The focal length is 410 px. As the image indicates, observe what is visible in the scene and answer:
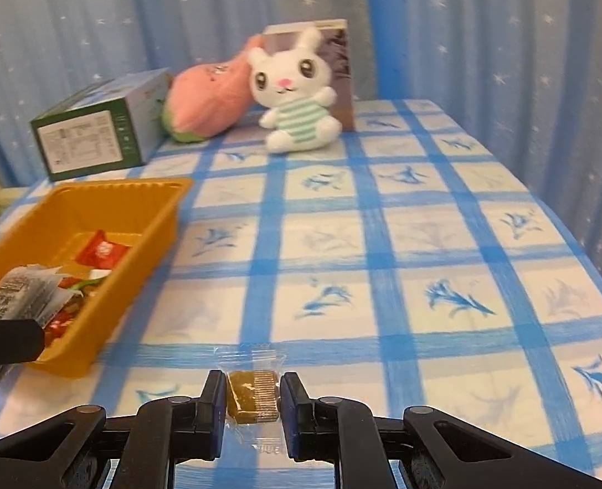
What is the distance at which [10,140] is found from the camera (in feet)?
3.876

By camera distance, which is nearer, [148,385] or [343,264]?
[148,385]

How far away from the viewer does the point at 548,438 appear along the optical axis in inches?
9.09

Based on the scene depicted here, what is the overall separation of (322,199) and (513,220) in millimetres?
236

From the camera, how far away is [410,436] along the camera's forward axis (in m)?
0.081

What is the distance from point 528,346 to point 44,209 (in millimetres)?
555

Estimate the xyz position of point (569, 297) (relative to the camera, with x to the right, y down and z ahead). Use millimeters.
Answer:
(262, 43, 338)

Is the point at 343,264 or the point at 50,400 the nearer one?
the point at 50,400

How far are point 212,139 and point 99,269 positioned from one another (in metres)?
0.387

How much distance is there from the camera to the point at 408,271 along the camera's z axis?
39.1 cm

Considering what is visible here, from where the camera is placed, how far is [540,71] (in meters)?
0.689

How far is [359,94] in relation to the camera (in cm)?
85.7

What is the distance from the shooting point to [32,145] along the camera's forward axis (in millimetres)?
1186

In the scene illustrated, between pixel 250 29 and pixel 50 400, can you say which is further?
pixel 250 29

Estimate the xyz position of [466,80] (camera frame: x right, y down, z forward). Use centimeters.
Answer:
(35.5, -35.0, 78.2)

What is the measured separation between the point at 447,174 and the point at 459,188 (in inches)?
1.50

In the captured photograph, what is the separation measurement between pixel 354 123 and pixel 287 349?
47.2 cm

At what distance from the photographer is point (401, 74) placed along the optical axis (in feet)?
2.755

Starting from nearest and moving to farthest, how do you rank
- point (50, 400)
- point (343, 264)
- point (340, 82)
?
point (50, 400), point (343, 264), point (340, 82)

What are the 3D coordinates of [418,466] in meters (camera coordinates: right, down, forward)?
(0.025, 0.044, 0.074)

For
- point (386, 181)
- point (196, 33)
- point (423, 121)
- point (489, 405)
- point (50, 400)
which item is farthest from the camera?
point (196, 33)

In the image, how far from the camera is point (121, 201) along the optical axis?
1.557 feet

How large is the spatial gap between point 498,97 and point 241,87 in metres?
0.536
